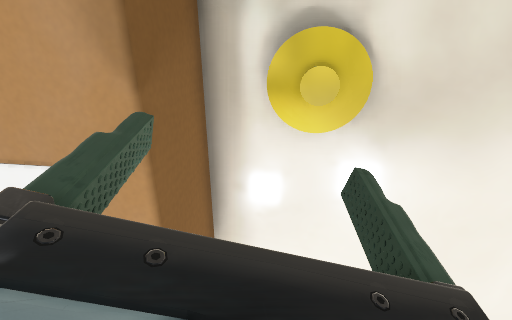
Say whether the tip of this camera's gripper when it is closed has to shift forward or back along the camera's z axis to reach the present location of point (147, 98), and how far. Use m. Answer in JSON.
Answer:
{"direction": "forward", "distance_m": 0.032}

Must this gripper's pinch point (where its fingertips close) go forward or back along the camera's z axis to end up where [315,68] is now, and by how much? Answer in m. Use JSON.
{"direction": "forward", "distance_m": 0.082}

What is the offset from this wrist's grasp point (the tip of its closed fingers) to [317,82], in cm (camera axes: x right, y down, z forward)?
(5.4, -6.6, 8.7)

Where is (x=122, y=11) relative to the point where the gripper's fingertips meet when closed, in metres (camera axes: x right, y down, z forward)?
(-0.074, -0.082, 0.003)

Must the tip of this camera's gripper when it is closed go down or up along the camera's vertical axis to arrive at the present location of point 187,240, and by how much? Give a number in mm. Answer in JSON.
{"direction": "down", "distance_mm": 20}

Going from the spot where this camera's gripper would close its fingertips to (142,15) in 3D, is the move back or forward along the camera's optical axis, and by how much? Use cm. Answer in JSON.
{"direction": "forward", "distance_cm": 2.1}

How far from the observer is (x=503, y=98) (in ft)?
0.89

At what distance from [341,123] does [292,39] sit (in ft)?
0.29

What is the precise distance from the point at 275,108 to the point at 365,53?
92 millimetres

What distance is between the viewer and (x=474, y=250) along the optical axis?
0.34m

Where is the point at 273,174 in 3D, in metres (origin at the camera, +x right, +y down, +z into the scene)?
(0.021, 0.018, 0.337)

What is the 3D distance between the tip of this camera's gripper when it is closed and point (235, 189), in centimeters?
20.5

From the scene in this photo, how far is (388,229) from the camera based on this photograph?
113 mm

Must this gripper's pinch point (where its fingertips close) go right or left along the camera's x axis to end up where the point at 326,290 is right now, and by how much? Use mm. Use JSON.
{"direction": "right", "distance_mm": 17}

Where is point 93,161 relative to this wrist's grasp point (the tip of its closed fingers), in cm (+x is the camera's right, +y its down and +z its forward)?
(-5.6, 0.2, -5.7)

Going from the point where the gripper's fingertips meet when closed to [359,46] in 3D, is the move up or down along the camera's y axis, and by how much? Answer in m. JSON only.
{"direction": "up", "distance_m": 0.097}

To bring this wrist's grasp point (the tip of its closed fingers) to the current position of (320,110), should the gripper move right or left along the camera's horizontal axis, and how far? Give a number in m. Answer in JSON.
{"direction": "right", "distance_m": 0.061}

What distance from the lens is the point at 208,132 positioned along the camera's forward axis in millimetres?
326

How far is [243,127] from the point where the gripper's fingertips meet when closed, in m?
0.17

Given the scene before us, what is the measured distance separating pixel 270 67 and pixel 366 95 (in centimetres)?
9.2
